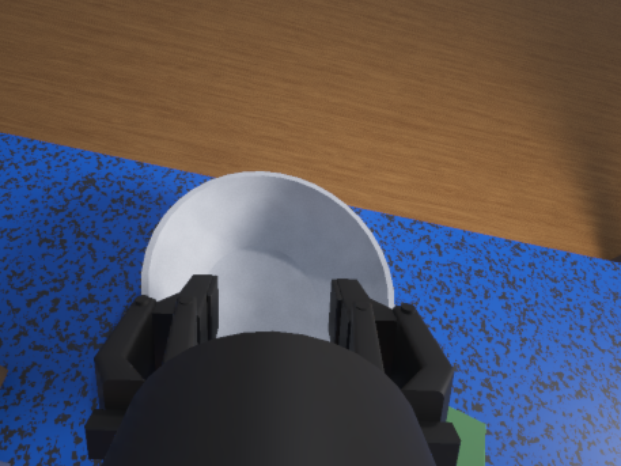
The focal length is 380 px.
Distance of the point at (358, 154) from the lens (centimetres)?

140cm.

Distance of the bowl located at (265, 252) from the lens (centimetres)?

23cm.

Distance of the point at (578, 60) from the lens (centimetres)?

233cm.

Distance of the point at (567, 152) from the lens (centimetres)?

177cm.

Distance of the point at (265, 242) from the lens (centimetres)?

23cm.

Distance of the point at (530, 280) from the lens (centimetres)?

28cm.

